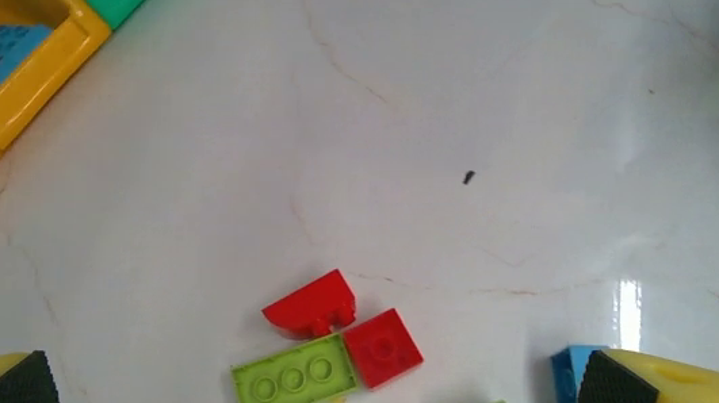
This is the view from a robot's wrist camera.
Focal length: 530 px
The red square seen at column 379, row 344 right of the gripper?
Yep
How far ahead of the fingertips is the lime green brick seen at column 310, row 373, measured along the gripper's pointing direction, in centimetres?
14.3 centimetres
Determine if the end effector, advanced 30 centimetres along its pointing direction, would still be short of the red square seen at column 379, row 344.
Nope
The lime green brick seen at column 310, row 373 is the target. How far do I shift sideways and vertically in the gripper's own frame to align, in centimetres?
0.1 centimetres right, 14.5 centimetres down
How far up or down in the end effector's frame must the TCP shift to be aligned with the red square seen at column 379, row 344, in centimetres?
12.8 centimetres down
